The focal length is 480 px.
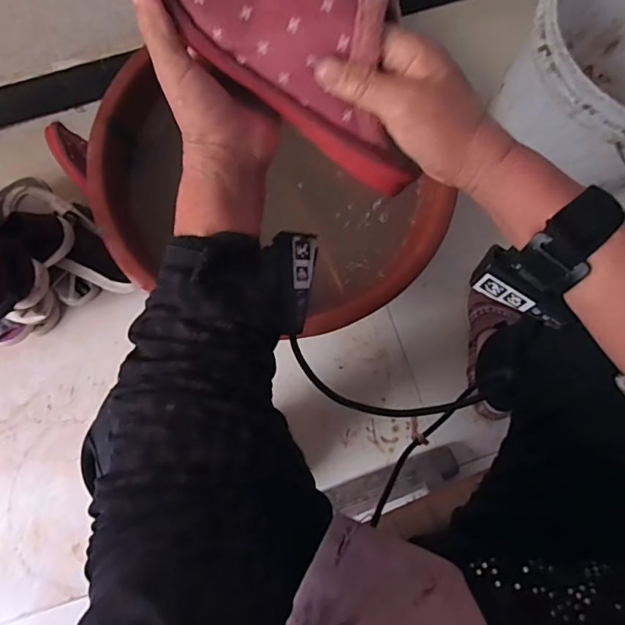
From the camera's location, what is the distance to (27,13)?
2.068ft

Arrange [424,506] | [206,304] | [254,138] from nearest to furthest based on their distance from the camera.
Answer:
[206,304]
[254,138]
[424,506]

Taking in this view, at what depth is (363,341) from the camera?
78.7 cm

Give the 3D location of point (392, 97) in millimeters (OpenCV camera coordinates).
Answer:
(45, -125, 266)

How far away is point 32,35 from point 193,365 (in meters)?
0.705

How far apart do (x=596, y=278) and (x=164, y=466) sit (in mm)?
258

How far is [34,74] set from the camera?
0.729 m

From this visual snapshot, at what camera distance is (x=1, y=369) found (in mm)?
742

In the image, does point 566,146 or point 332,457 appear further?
point 332,457

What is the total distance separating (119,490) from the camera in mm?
248

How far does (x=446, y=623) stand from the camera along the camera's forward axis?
24.2 centimetres

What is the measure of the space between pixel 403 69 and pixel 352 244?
0.458 metres

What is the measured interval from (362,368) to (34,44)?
723 millimetres

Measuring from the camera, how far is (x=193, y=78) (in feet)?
0.921

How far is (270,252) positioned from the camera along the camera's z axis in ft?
1.043

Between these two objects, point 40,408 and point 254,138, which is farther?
point 40,408

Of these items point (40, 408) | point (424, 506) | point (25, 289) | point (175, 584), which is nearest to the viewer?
point (175, 584)

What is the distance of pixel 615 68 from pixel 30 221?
929mm

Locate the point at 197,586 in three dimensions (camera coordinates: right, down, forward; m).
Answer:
(-0.048, 0.111, 0.209)

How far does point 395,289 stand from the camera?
65.3cm

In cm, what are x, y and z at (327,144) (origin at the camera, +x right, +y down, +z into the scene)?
(1.0, -11.8, 32.2)

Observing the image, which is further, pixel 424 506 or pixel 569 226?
pixel 424 506

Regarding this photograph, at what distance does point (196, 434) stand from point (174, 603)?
0.252 ft
